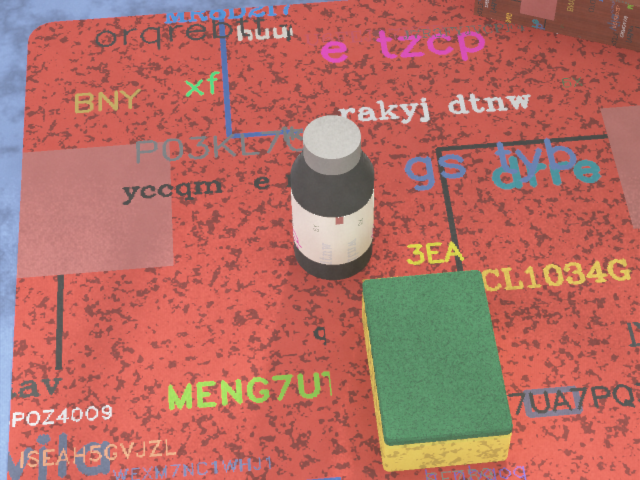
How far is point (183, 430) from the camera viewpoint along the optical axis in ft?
2.455

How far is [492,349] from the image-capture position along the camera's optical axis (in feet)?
2.414

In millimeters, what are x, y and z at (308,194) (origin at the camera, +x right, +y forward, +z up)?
(-6, 753, 24)

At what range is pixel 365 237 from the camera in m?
0.787

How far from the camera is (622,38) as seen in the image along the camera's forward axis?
2.964ft

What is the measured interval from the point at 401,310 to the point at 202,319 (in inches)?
4.51

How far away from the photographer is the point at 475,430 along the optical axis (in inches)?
27.85

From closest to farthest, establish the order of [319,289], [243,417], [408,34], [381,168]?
[243,417] < [319,289] < [381,168] < [408,34]

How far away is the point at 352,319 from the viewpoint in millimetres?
789

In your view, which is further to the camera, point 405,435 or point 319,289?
point 319,289

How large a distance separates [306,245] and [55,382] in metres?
0.154

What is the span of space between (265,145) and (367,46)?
4.09 inches

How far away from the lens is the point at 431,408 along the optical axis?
0.715 m

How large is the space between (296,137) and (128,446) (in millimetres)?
227

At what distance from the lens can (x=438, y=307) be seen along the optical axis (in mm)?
752

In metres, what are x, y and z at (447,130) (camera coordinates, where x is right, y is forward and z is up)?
(0.077, 0.871, 0.066)

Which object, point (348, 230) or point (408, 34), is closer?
point (348, 230)
